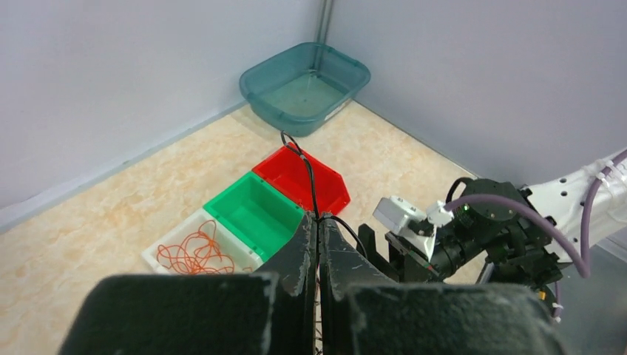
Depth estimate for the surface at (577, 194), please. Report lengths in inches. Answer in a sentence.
From the lens, the surface at (577, 194) is about 14.9 inches away.
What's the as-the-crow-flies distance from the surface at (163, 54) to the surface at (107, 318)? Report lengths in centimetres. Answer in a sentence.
The actual distance between the surface at (163, 54) and the surface at (107, 318) is close to 71.4 centimetres.
